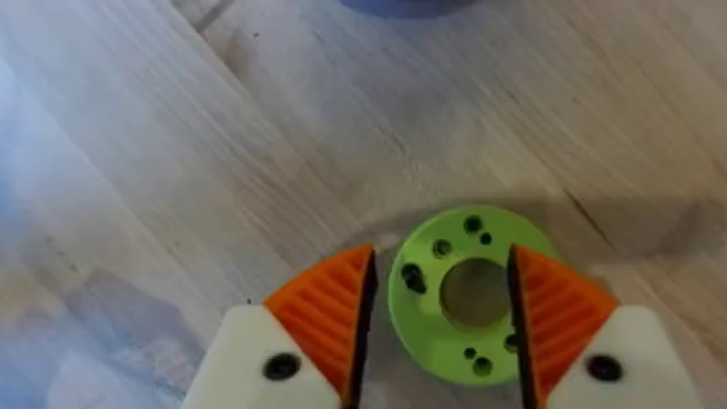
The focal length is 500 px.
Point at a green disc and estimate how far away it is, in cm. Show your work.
Position in the image: (463, 313)
Endpoints: (437, 375), (491, 207)
Apparent size = sqrt((491 - 437)**2 + (375 - 207)**2) = 176 px
Physical size ~ 8.6 cm
Depth = focal length * physical size / apparent size = 500 * 8.6 / 176 = 24.4 cm
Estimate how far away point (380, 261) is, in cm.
26.2
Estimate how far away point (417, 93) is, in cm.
25.9
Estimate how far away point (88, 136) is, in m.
0.269
